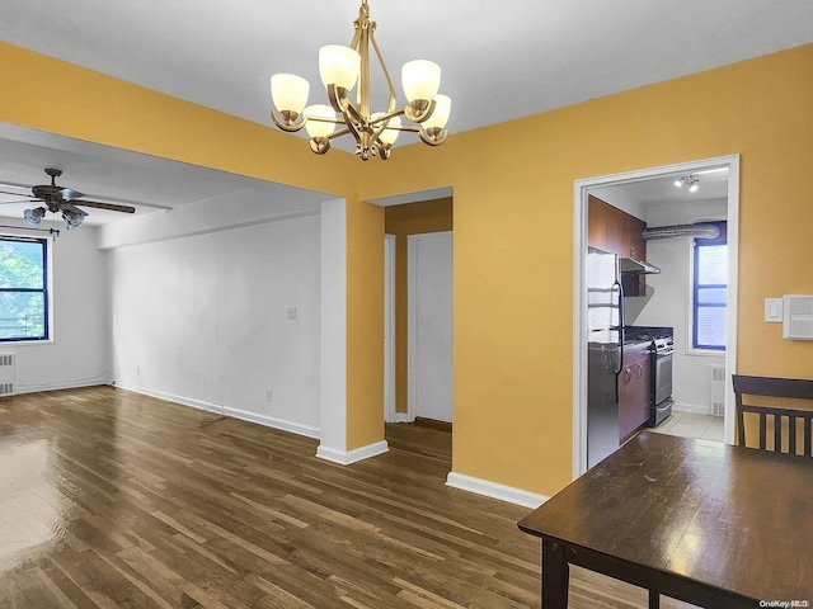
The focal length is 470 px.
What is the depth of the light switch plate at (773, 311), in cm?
231.7
